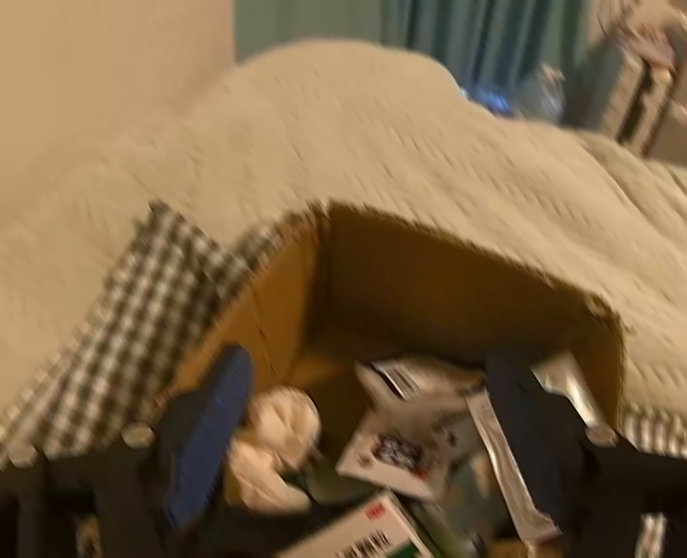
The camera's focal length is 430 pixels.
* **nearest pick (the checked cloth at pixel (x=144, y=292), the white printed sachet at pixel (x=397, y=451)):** the white printed sachet
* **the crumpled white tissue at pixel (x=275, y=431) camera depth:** 9.6 inches
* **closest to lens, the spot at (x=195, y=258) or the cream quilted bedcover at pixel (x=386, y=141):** the spot at (x=195, y=258)
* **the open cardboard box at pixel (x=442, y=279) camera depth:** 12.0 inches
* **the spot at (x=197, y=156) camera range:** 16.1 inches
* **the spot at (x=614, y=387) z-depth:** 9.1 inches
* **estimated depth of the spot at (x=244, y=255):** 13.3 inches
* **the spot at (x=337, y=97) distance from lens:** 21.5 inches
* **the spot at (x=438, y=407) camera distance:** 9.8 inches
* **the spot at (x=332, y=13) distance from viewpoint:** 34.2 inches
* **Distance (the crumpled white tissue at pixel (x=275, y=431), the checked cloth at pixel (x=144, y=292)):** 5.7 inches
